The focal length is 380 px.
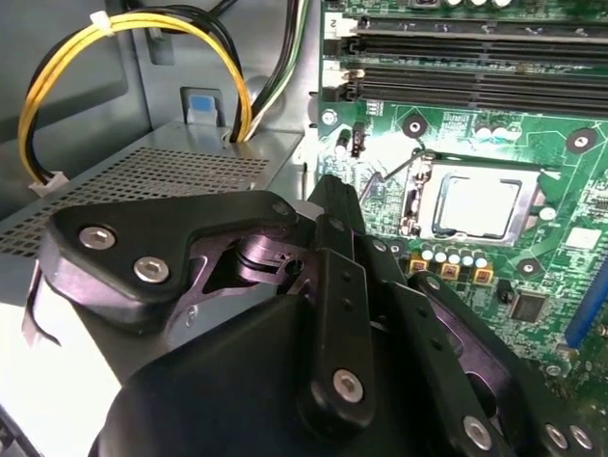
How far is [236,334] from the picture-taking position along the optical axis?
7.3cm

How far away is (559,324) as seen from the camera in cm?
23.3

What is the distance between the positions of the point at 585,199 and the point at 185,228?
198 millimetres

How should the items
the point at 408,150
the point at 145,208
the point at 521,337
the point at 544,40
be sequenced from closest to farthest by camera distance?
1. the point at 145,208
2. the point at 544,40
3. the point at 408,150
4. the point at 521,337

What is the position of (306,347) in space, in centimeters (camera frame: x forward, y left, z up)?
(7.3, -0.1, -2.3)

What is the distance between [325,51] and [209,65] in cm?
7.7

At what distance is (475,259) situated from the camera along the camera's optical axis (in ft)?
0.711

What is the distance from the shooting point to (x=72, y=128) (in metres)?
0.183

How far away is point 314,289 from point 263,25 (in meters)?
0.158

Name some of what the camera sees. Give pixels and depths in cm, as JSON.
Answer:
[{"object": "cpu", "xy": [480, 206], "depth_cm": 19.9}]

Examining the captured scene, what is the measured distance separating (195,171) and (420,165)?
114mm

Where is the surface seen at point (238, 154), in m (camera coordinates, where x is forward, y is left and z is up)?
(0.193, 0.033, 0.037)

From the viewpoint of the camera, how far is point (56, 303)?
71mm

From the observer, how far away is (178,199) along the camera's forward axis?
0.095 meters

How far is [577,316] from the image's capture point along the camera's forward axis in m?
0.223

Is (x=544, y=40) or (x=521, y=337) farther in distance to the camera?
(x=521, y=337)

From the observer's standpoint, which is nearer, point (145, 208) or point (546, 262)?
point (145, 208)

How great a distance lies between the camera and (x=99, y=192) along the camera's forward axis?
15.7 centimetres
